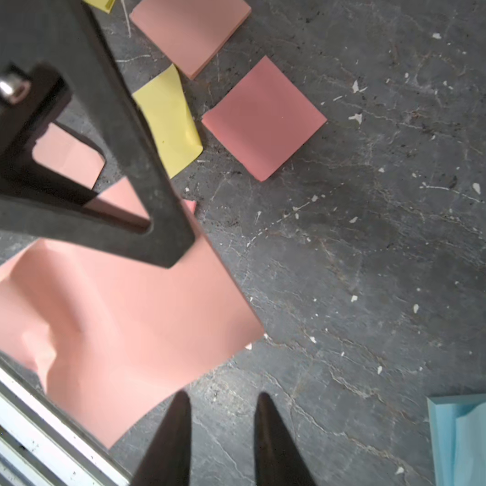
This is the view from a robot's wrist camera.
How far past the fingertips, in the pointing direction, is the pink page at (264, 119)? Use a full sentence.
For the fingertips to be even with the pink page at (264, 119), the arm must advance 21.4 centimetres.
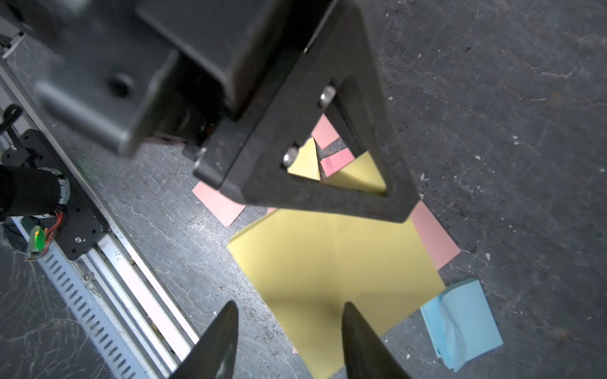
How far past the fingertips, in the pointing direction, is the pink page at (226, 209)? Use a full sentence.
For the fingertips to be even with the pink page at (226, 209), the arm must advance 19.9 centimetres.
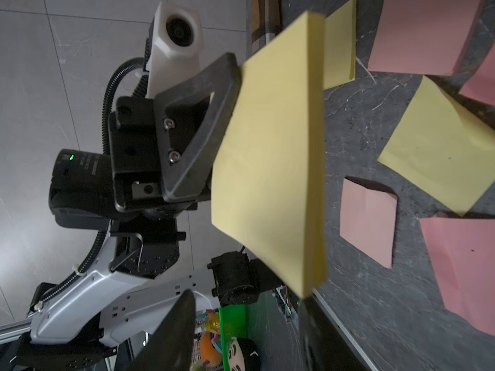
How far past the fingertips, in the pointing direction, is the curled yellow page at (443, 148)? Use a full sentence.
For the fingertips to be even with the curled yellow page at (443, 148), the arm must advance 10.1 centimetres.
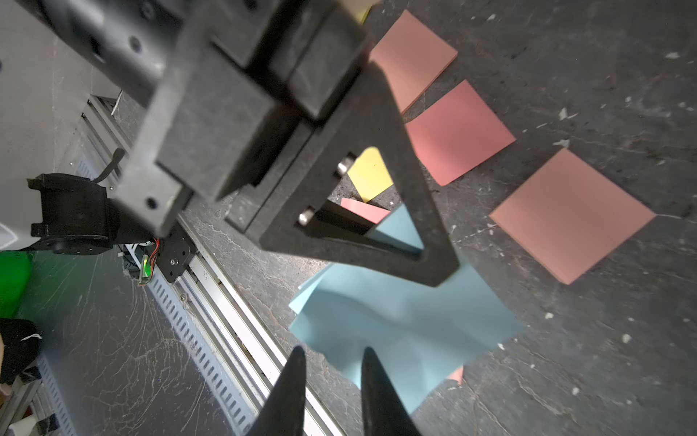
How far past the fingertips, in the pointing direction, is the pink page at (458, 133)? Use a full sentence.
For the fingertips to be even with the pink page at (458, 133), the arm must advance 19.5 centimetres.
